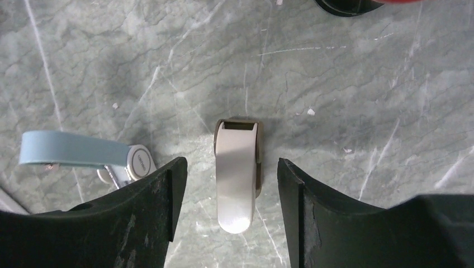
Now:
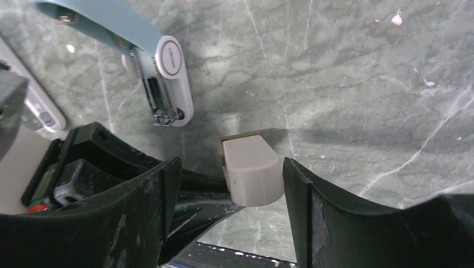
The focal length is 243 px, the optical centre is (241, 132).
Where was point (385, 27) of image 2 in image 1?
[305, 117]
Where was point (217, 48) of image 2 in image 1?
[179, 147]
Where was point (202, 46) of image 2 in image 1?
[166, 146]
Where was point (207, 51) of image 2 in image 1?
[171, 150]
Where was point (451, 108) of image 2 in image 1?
[369, 165]
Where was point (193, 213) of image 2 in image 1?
moved
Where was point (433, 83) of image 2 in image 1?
[350, 150]
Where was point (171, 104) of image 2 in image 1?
hidden
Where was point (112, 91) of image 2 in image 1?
[88, 192]
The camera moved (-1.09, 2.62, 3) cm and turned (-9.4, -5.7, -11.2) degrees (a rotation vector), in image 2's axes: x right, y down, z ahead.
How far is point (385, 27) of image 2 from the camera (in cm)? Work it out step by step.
Match in image 1: (305, 117)
Lens distortion: small
Corrected for the turn = (305, 117) rotated by (9.4, 5.7, 11.2) degrees = (339, 91)
Shift in y = 91 - 27 = 64 px
Pixels from centre = 91 - 132 = -41 px
Depth = (focal length * move down - pixels from centre * move ahead) / shift = (243 * 2.62 - (-41) * 3) / 64 = (636.66 - (-123)) / 64 = 759.66 / 64 = 11.9 cm
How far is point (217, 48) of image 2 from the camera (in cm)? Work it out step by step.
Match in image 1: (179, 147)
Lens distortion: small
Corrected for the turn = (179, 147) rotated by (9.4, 5.7, 11.2) degrees = (206, 97)
Shift in y = 97 - 48 = 49 px
Pixels from centre = 97 - 132 = -35 px
Depth = (focal length * move down - pixels from centre * move ahead) / shift = (243 * 2.62 - (-35) * 3) / 49 = (636.66 - (-105)) / 49 = 741.66 / 49 = 15.1 cm
